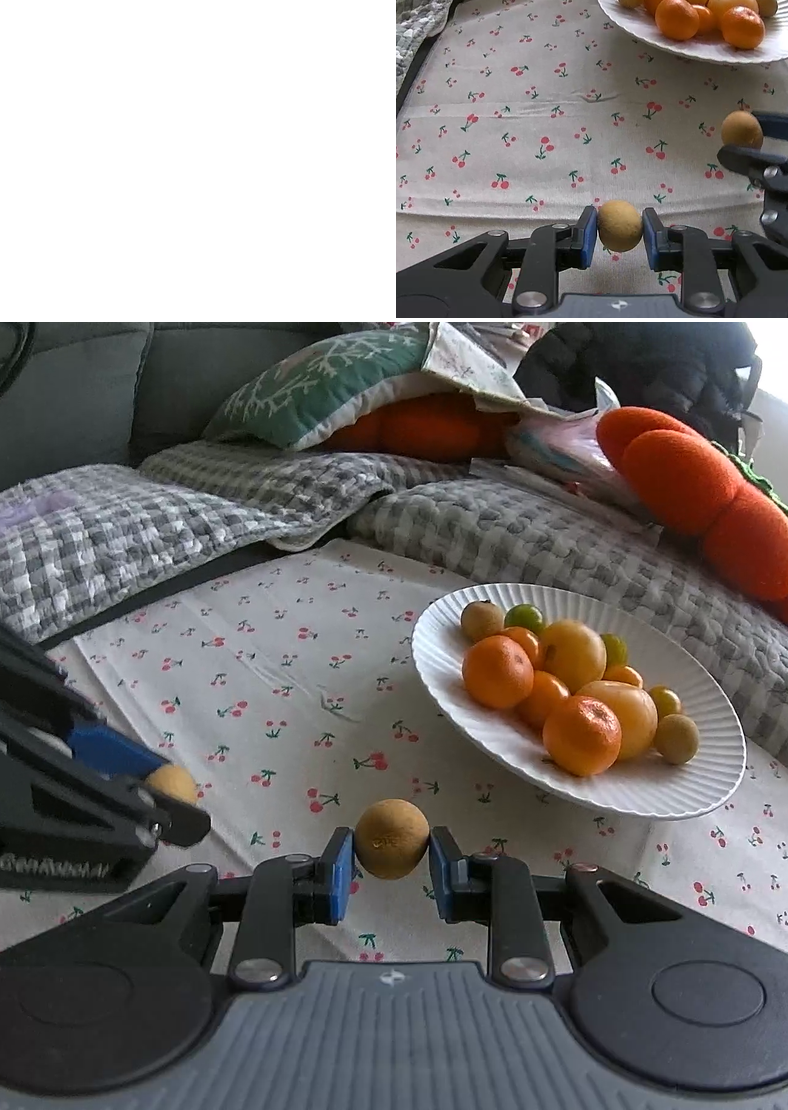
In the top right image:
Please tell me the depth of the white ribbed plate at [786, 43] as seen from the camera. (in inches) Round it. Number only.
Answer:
8
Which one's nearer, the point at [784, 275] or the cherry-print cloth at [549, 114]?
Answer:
point at [784, 275]
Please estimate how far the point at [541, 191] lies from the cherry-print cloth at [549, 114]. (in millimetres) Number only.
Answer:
65
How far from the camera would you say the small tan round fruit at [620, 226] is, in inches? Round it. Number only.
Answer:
6
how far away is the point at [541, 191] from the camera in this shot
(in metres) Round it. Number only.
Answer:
0.20
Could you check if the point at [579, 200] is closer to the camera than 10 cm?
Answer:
No
